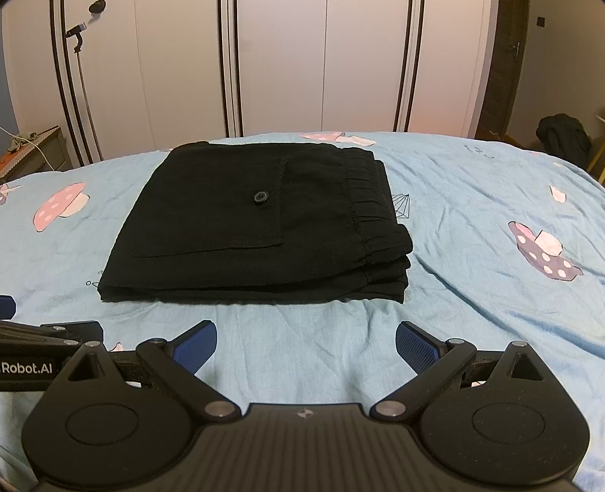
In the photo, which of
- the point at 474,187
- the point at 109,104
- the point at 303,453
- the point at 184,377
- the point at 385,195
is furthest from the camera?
the point at 109,104

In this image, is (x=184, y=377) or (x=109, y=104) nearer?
(x=184, y=377)

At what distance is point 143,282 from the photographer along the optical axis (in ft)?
0.810

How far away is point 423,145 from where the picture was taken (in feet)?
1.732

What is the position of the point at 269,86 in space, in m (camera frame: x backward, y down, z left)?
(-1.065, -0.657, 0.135)

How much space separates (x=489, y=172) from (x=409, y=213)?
254 mm

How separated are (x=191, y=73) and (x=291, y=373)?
3.876 ft

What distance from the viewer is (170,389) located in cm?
6.3

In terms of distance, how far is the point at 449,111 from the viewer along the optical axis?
1.197 metres

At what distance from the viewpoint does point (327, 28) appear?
91.5 cm

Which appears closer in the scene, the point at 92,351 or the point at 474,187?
the point at 92,351

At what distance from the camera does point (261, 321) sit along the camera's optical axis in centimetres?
24.6

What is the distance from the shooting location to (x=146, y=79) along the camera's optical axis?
92.7cm

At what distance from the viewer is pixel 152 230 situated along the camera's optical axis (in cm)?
29.2

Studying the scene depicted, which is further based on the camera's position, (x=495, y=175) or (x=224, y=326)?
(x=495, y=175)

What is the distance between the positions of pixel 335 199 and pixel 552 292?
0.951ft

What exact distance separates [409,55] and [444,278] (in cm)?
118.3

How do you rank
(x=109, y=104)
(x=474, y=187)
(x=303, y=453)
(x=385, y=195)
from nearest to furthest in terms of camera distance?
1. (x=303, y=453)
2. (x=385, y=195)
3. (x=474, y=187)
4. (x=109, y=104)

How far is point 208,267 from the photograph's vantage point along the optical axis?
252 mm

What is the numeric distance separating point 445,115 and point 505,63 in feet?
3.892

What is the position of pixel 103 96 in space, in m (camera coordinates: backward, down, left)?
(-0.915, -0.659, 0.860)

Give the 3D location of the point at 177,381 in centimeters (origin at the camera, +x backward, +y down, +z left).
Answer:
(-6.6, 3.6, 3.4)

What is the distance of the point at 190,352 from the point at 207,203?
0.234 metres
